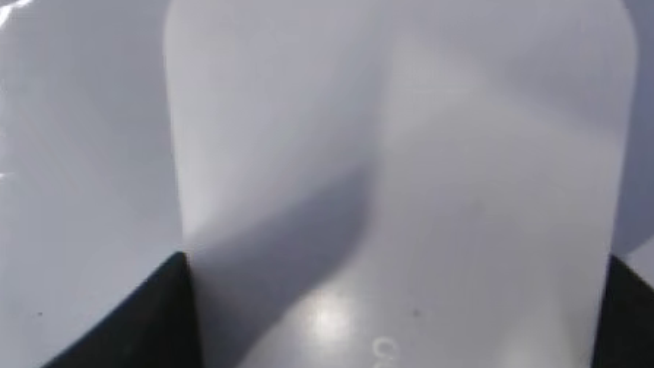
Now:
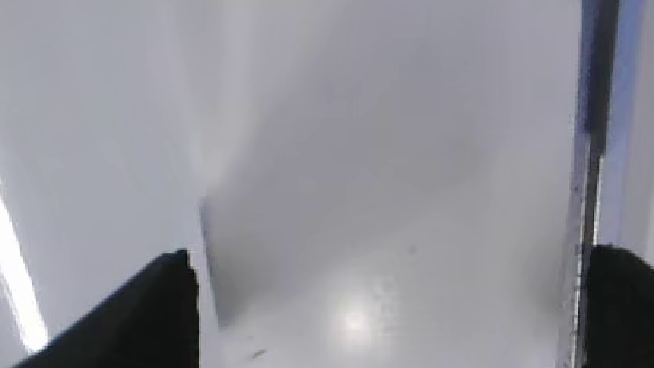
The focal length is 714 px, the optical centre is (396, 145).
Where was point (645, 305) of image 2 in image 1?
on the gripper
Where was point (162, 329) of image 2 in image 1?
on the gripper
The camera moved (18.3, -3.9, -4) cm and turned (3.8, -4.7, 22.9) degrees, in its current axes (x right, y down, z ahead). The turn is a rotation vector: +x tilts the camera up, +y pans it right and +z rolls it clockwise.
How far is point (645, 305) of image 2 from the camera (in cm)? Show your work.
In image 1: it moves with the camera, so can't triangulate
Estimated depth ≈ 9.7 cm
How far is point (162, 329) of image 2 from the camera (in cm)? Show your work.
In image 1: it moves with the camera, so can't triangulate
Estimated depth ≈ 10.3 cm
